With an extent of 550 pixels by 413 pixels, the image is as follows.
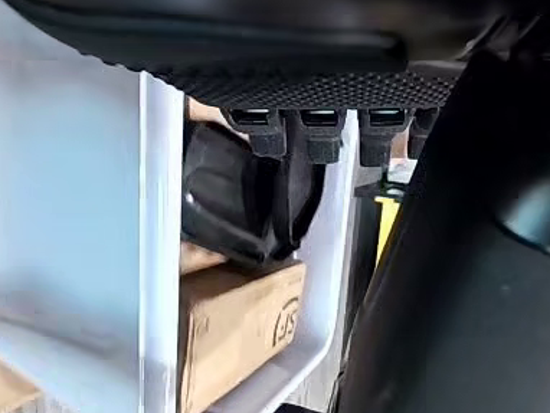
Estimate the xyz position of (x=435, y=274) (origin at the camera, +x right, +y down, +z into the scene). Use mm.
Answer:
(22, 9, 57)

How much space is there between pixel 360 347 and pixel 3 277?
0.587 metres

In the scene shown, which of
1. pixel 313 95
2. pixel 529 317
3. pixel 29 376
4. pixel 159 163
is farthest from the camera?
pixel 29 376

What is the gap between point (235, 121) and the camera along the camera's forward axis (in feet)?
0.412

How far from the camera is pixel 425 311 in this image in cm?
6.0

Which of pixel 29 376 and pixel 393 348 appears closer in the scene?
pixel 393 348

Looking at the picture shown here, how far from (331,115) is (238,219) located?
44.2cm

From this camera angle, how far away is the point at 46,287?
0.520 metres

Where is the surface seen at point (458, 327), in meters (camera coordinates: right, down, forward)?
(0.025, 0.017, 0.057)

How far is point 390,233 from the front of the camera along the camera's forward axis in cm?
6.9

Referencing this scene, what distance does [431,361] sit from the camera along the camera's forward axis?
2.43 inches

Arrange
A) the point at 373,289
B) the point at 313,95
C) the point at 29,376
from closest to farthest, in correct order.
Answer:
the point at 373,289 → the point at 313,95 → the point at 29,376

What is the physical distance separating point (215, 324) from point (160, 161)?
0.799ft

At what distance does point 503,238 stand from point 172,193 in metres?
0.360

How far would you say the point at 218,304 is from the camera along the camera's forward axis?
0.542 m

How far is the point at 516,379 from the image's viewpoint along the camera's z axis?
56 mm

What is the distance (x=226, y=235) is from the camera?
0.559m

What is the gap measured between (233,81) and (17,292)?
555 millimetres

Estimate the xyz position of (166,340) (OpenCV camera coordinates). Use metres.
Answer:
(-0.095, 0.120, 0.424)

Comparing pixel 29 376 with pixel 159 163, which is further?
pixel 29 376

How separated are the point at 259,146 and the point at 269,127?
0.019m

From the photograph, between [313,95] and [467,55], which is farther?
[313,95]

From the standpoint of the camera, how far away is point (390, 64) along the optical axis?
6.0cm
